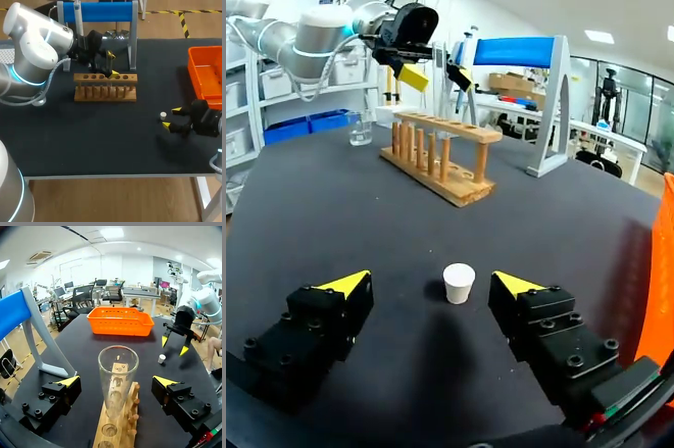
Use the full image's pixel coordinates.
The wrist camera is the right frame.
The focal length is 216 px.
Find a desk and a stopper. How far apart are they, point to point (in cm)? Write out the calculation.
Desk: pixel (357, 195), depth ≈ 28.1 cm
Stopper: pixel (460, 283), depth ≈ 13.0 cm
Difference in the image plane ≈ 13.4 cm
Depth difference = 28.1 − 13.0 = 15.1 cm
Total distance = √(difference in the image plane² + depth difference²) = √(13.4² + 15.1²) = 20.2 cm
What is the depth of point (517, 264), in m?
0.172
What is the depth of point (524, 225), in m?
0.226
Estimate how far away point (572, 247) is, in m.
0.186
